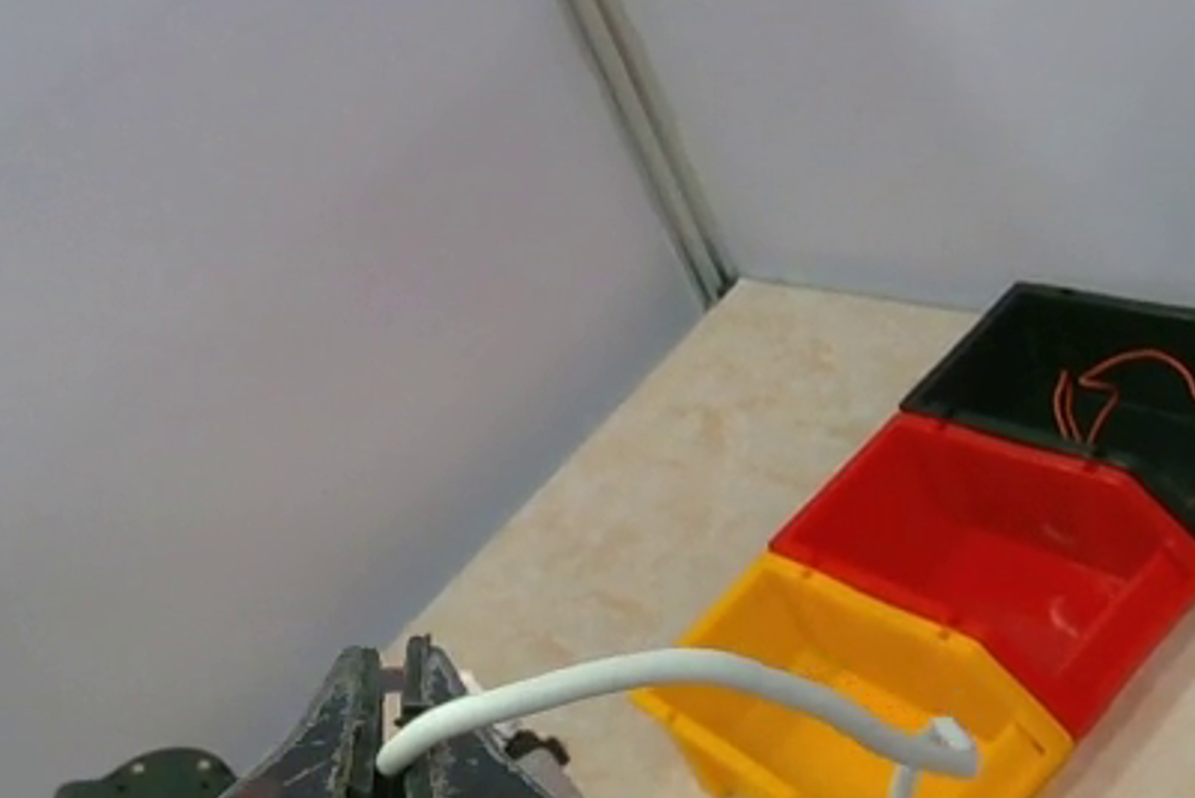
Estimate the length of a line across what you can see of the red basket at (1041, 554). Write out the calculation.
Real size ≈ 18.2 cm
Edges: (858, 455), (1161, 641)
Apparent size = √((1161 - 858)² + (641 - 455)²) = 356 px
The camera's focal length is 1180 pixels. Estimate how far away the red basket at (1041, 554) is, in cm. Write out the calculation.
Distance = focal length × real size / apparent size = 1180 × 18.2 / 356 = 60.3 cm
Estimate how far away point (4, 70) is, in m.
0.696
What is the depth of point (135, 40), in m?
0.733
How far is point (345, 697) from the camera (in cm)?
12.0
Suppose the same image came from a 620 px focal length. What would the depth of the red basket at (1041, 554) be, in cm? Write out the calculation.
Distance = focal length × real size / apparent size = 620 × 18.2 / 356 = 31.7 cm
